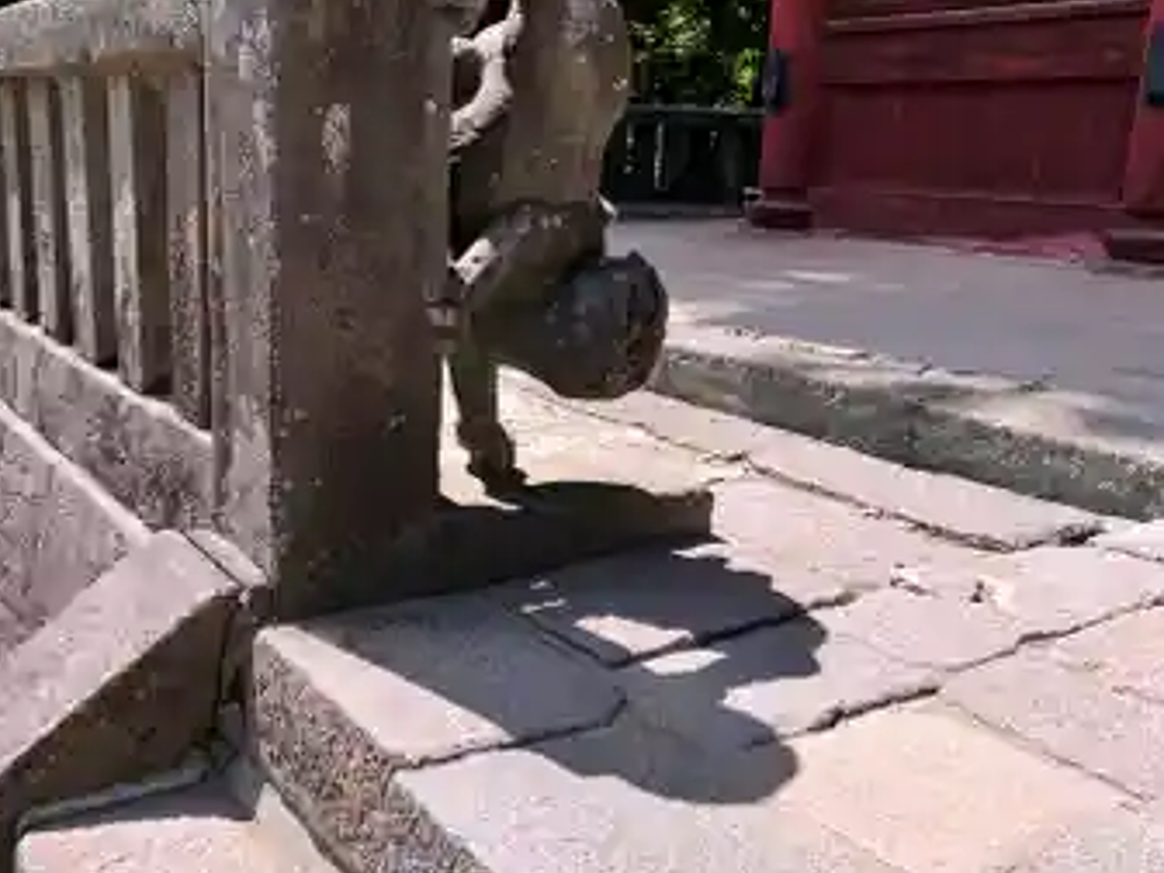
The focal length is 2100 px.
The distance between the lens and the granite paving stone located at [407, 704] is 7.5 ft.
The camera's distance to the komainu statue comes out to 8.5 ft.
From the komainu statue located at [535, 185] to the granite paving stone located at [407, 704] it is 2.3 ft.
